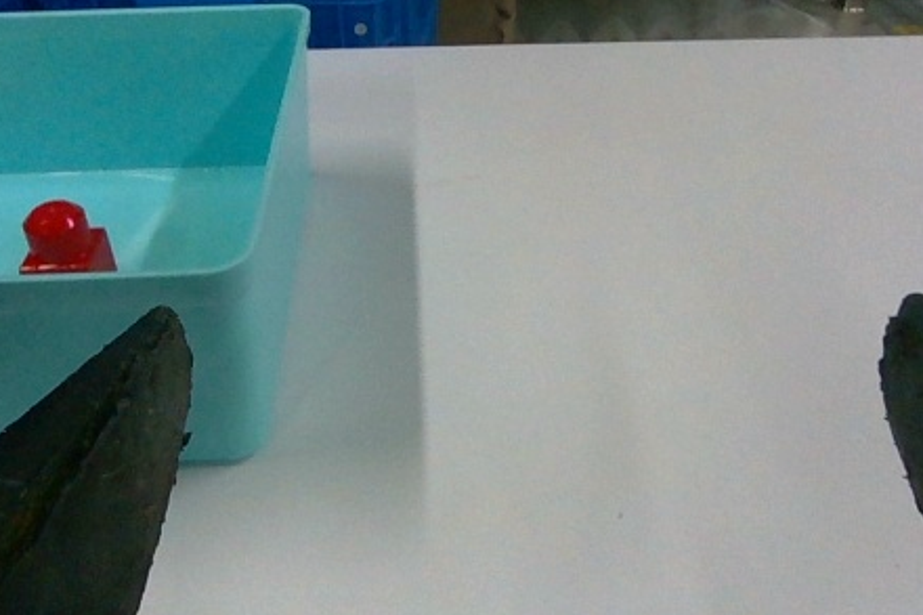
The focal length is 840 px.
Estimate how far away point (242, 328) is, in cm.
29.0
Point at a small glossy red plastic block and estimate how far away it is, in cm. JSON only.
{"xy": [70, 244], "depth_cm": 36.5}
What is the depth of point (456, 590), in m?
0.288
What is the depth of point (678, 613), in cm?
28.1
